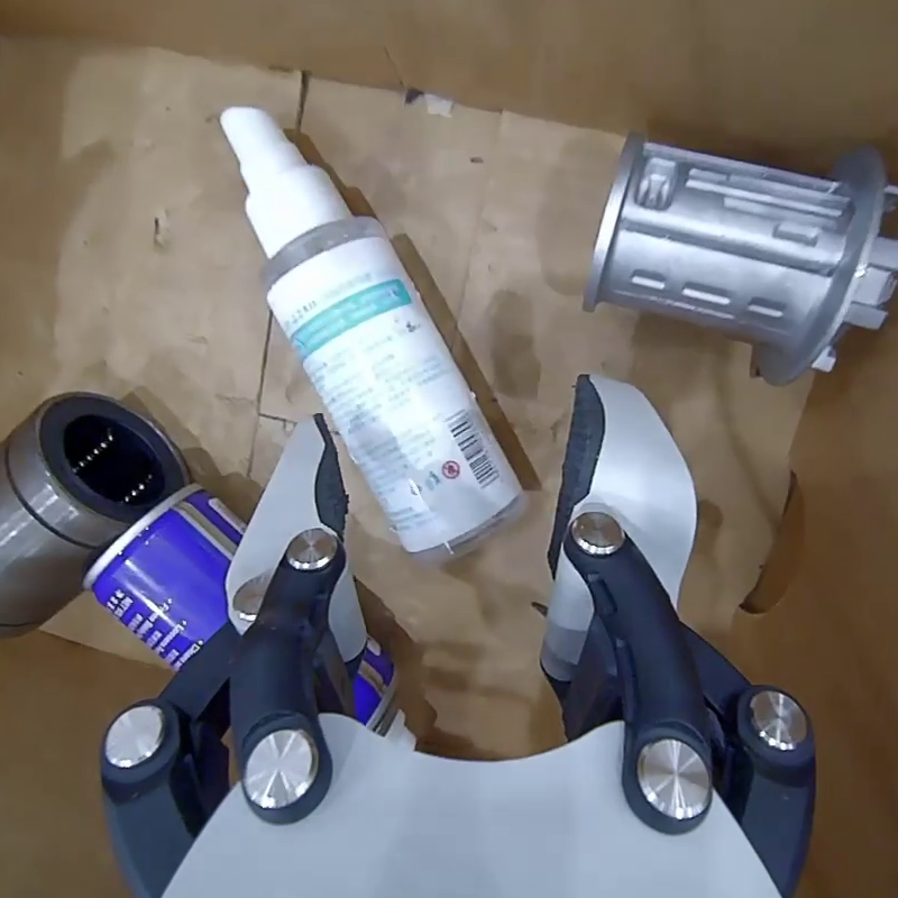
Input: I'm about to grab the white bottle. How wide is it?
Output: roughly 3.7 centimeters
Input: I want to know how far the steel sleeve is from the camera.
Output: roughly 14.7 centimeters
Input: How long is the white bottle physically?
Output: roughly 13.8 centimeters
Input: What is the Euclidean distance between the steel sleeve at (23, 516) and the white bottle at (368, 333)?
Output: roughly 10.5 centimeters
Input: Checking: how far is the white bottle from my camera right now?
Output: roughly 14.2 centimeters
